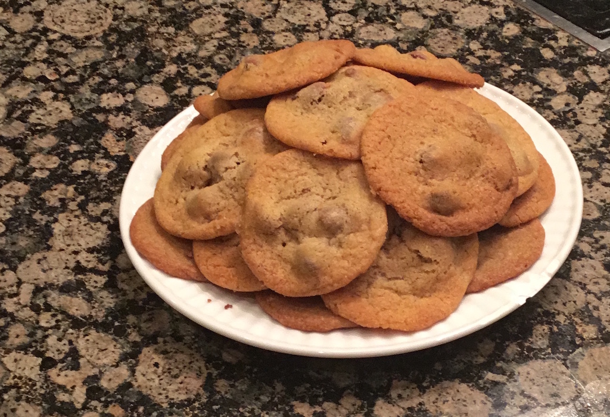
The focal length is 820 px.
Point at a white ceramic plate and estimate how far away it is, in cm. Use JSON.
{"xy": [364, 340], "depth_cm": 42.6}
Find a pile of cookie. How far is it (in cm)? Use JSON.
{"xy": [349, 189], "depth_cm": 44.2}
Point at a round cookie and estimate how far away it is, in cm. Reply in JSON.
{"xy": [438, 165], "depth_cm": 44.1}
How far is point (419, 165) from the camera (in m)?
0.44
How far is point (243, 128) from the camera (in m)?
0.48
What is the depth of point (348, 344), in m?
0.42
